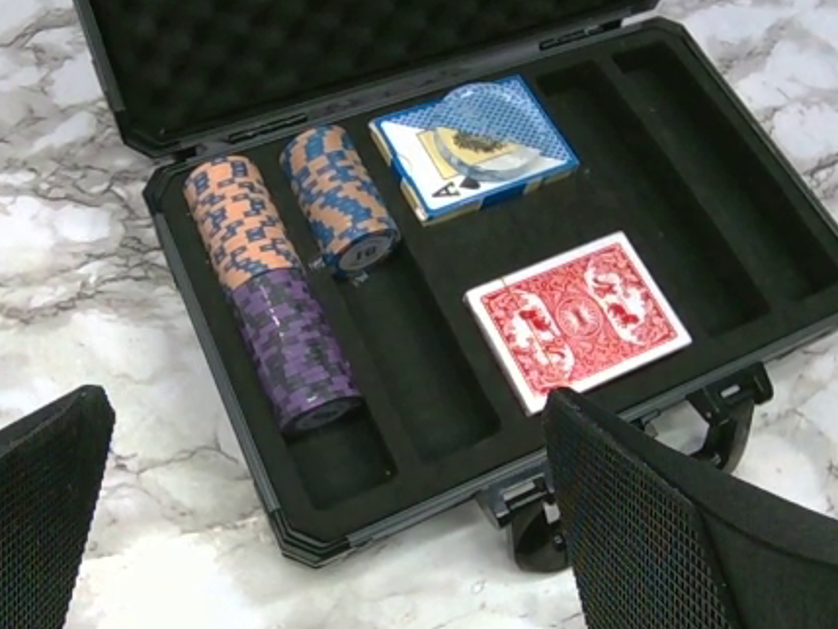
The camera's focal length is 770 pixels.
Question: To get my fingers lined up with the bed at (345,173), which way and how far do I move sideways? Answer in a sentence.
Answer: I can't find the bed in this picture.

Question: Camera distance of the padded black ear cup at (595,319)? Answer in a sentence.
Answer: I can't see the padded black ear cup here.

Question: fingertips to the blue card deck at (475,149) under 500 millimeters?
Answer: yep

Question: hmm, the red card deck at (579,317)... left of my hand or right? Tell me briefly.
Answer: Right for the red card deck at (579,317).

